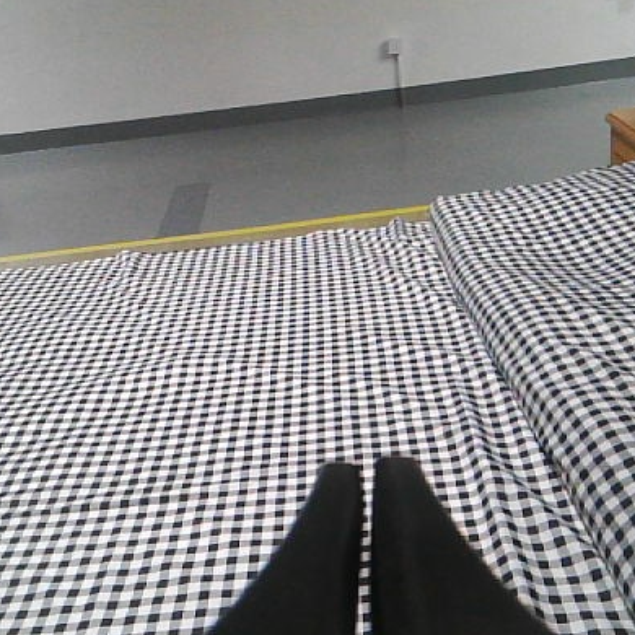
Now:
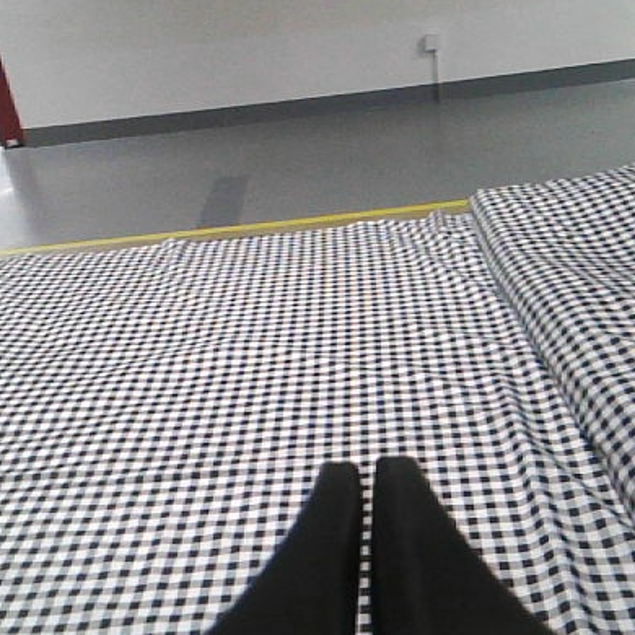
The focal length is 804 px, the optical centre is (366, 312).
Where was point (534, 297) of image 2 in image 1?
[494, 306]
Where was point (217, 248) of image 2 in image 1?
[173, 259]
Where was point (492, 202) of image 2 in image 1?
[451, 210]
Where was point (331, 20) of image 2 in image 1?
[292, 25]
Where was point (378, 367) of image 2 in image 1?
[336, 381]
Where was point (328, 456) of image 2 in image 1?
[282, 477]
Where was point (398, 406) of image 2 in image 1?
[355, 422]
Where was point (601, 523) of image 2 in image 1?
[560, 540]
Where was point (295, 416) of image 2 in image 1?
[250, 435]
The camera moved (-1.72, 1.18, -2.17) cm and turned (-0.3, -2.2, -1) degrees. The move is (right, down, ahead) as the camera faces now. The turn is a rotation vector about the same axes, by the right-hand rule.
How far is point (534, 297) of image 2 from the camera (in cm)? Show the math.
Same point in image 1: (494, 306)
Lens distortion: small
Without the rotation = (494, 306) rotated by (0.3, 2.2, 1) degrees = (526, 304)
Shift in x = 526 - 534 = -8 px, too small to triangulate
Depth by eye ~ 106.6 cm
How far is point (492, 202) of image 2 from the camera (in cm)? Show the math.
Same point in image 1: (451, 210)
Lens distortion: small
Without the rotation = (451, 210) rotated by (0.3, 2.2, 1) degrees = (484, 207)
Shift in x = 484 - 492 = -8 px, too small to triangulate
Depth by eye ~ 138.9 cm
